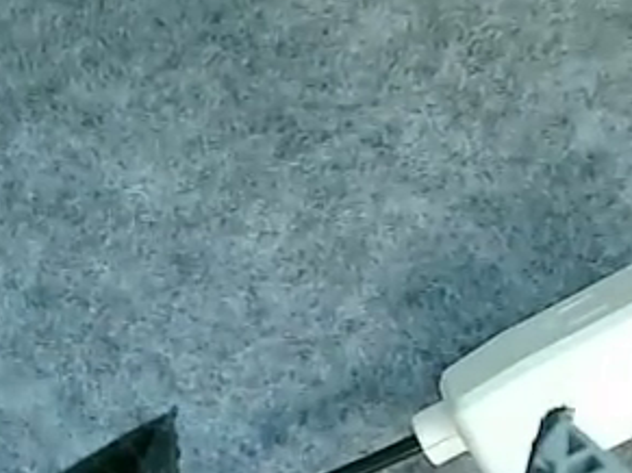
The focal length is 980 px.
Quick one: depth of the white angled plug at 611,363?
About 17.0 centimetres.

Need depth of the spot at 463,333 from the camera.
About 20.3 centimetres.

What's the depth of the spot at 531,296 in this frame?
About 20.3 centimetres.

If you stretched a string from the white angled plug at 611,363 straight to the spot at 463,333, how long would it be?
About 3.8 centimetres.

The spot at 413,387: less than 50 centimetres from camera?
Yep.

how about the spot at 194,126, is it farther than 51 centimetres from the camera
Nope.

